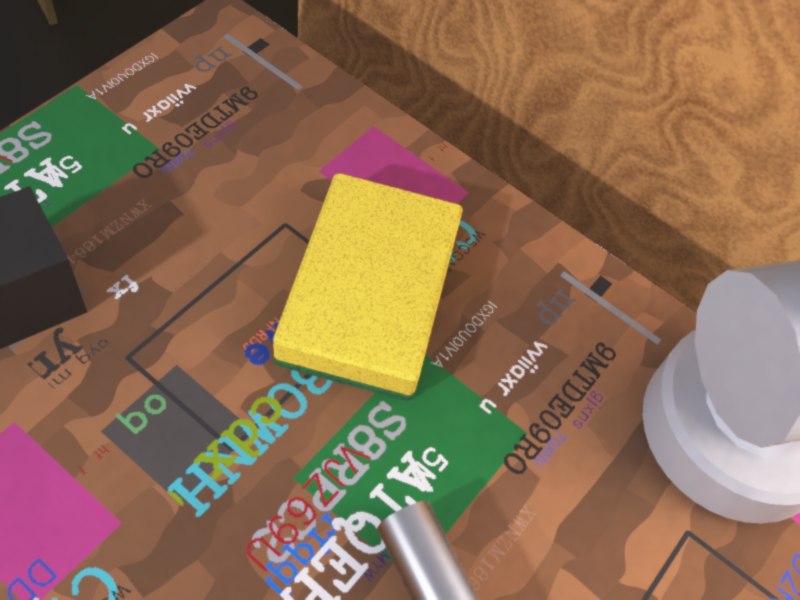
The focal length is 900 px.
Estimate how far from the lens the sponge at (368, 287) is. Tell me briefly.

About 45.5cm from the camera.

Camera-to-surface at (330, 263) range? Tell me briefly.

Maybe 46.0cm.

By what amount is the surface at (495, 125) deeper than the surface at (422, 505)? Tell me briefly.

Roughly 24.3cm farther from the camera.

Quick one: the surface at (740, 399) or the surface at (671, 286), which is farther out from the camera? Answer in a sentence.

The surface at (671, 286) lies farther out.

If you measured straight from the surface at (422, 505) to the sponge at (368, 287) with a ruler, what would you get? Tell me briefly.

Roughly 11.6cm.

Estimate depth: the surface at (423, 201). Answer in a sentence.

I'd say 48.8cm.

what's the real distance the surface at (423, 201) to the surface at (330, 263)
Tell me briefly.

Close to 6.6cm.

